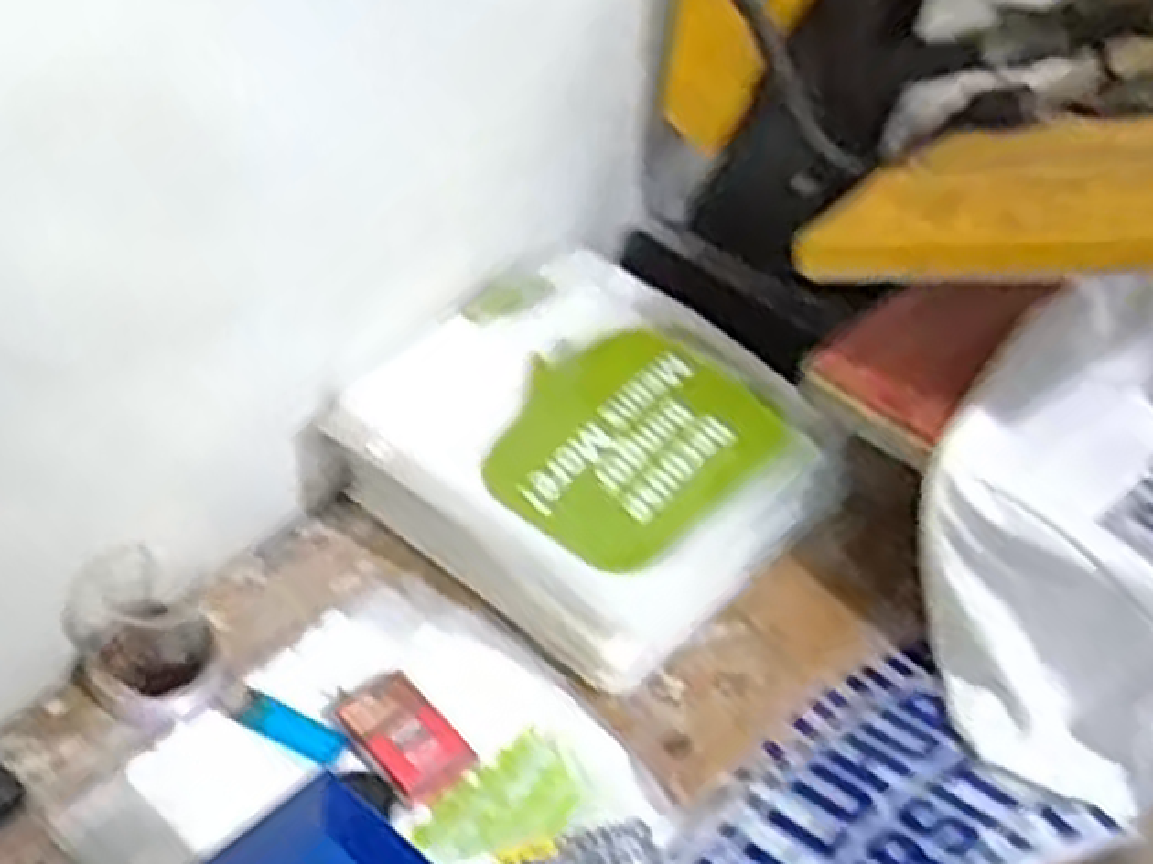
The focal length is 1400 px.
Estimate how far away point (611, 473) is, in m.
0.897
